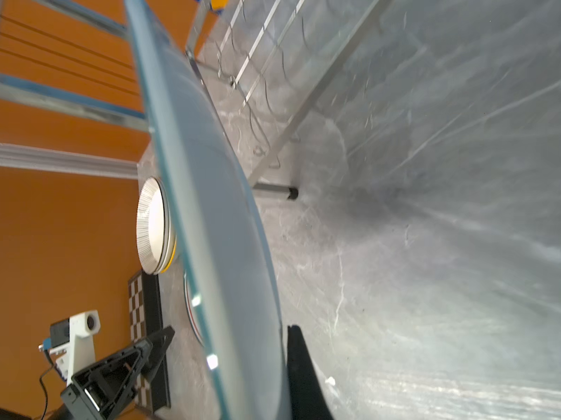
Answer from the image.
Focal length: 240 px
Input: Which is nearer to us in this shot, the spot at (323, 152) or the spot at (461, 309)? Answer in a sentence.
Output: The spot at (461, 309) is the nearer one.
Input: distance from camera to the spot at (553, 65)? Tell me briefly.
Output: 14.7 cm or so.
Input: What's the z-distance of the spot at (518, 56) from the camera? Tell me briefly.
Output: 15.9 cm, roughly.
Input: How distant is the spot at (556, 30) from the spot at (553, 65)? Tell me briefly.
Output: Approximately 2.1 cm.
Input: Please compute the straight-line distance between the spot at (518, 56) and the spot at (461, 309). Tell me briefly.
Output: About 17.2 cm, straight-line.
Input: Determine the distance from the spot at (441, 32) to the spot at (323, 152). Tell me briefly.
Output: About 13.8 cm.
Input: Which is closest to the camera between the spot at (556, 30) and the spot at (441, 32)? Answer in a sentence.
Output: The spot at (556, 30) sits closer.
Input: Camera-to-spot at (62, 368) range? Tell me briefly.
Output: 32.0 cm from the camera.
